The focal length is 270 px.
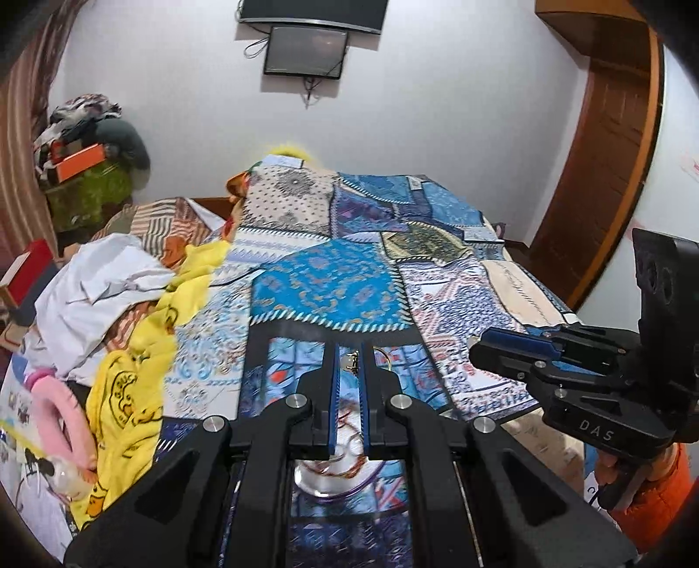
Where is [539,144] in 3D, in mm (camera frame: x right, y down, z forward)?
(1476, -1070, 1507)

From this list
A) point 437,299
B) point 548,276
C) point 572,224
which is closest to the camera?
point 437,299

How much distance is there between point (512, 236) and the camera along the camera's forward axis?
2080 mm

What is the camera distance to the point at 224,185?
1.397 metres

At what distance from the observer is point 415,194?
2.900 ft

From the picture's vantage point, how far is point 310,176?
2.244 feet

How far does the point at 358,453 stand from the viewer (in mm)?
192

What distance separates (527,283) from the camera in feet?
1.584

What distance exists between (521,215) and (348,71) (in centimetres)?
179.3

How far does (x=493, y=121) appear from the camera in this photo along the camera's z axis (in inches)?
54.35

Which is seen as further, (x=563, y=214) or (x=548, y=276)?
(x=548, y=276)

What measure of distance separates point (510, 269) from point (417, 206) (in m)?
0.407

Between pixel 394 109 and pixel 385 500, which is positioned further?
pixel 394 109

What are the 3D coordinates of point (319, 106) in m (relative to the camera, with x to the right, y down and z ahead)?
(-0.169, -0.948, 1.228)

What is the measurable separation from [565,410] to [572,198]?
2299mm

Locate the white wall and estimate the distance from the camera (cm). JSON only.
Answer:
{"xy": [459, 109], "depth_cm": 132.1}

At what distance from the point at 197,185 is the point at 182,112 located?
1.539 ft

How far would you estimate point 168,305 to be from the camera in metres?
0.395
